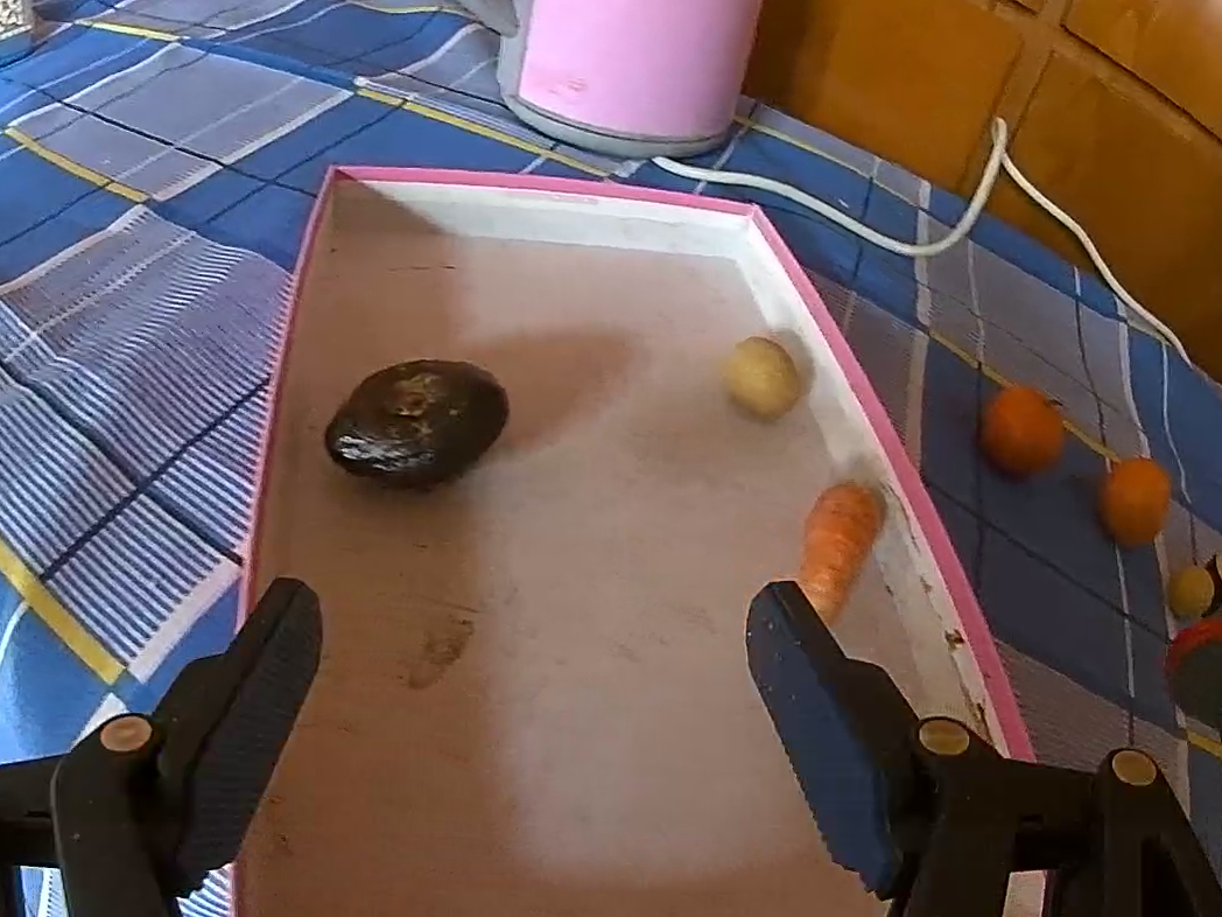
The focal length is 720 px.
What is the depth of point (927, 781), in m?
0.063
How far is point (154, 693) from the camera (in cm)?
14.7
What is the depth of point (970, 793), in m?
0.059
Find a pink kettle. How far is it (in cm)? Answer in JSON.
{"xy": [625, 16], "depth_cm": 32.5}
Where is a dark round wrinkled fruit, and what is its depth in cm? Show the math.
Position in the image: (418, 421)
Endpoints: (329, 423), (505, 423)
Apparent size = 505 − 329 = 176 px
True size ≈ 4.8 cm
Distance from the camera = focal length × true size ÷ apparent size = 720 × 4.8 ÷ 176 = 19.6 cm
